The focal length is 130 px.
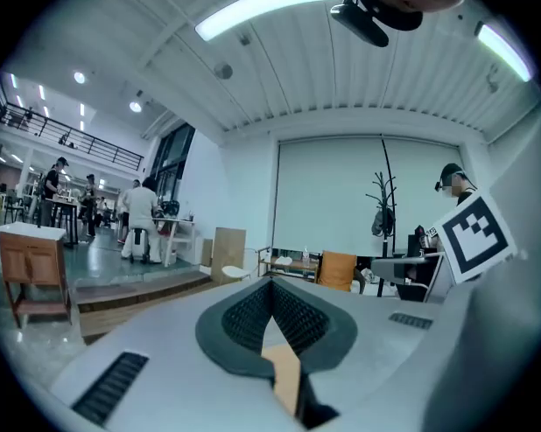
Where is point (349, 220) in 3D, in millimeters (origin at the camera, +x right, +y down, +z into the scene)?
(1092, 70, 1670)

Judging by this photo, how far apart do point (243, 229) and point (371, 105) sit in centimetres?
284.9

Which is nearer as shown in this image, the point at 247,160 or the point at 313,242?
the point at 313,242

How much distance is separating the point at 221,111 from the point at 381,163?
8.943 feet

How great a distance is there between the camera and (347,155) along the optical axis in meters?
1.767

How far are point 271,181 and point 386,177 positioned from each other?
1737mm

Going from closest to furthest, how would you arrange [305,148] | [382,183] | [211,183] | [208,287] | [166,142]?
1. [382,183]
2. [208,287]
3. [305,148]
4. [211,183]
5. [166,142]

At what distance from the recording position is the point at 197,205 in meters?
2.498

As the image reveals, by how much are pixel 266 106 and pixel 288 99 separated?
0.375 metres

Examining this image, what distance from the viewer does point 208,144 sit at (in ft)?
8.710

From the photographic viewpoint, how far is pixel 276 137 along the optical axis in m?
2.136

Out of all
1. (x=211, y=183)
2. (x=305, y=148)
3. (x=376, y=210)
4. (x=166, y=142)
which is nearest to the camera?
(x=376, y=210)

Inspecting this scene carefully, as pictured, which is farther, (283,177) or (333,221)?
(283,177)

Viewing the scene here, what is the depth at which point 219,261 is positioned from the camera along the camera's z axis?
205.8 centimetres

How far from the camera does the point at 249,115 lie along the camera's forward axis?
197.3 centimetres

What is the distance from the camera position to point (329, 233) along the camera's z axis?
1.751m

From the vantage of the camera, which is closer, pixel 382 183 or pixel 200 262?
pixel 382 183

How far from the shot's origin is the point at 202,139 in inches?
109.75

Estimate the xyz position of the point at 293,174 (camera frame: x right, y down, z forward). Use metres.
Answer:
(0.374, -0.670, 2.055)

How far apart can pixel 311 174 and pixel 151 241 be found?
9.276ft

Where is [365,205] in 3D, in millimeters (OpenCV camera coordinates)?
(1320, -147, 1610)

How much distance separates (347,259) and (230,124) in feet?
9.591

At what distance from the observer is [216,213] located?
227.2 cm
